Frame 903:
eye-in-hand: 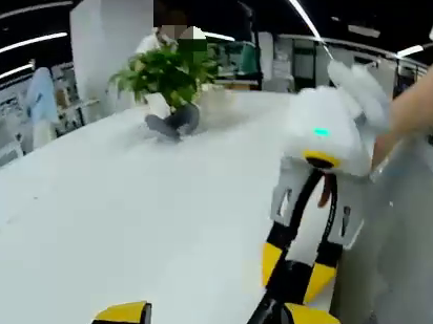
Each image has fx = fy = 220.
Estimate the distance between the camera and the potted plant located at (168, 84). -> 0.666 metres
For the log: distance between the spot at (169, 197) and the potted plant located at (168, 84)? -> 0.431 metres
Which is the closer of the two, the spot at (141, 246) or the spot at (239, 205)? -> the spot at (141, 246)
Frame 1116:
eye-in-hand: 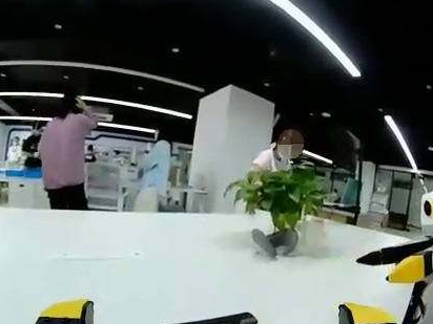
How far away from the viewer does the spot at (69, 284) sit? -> 0.317 metres
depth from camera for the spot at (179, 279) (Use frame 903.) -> 0.222 metres
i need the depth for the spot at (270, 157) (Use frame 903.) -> 0.511 metres
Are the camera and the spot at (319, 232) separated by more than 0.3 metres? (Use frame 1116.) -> yes
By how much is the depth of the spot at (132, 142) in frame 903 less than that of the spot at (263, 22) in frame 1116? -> 1.209 metres
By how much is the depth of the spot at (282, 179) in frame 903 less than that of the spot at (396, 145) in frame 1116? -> 3.457 metres
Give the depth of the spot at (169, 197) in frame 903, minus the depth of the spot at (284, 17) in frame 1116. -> -1.371 metres
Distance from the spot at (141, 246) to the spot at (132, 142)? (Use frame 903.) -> 0.463 metres
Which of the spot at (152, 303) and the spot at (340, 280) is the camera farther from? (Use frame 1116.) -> the spot at (340, 280)
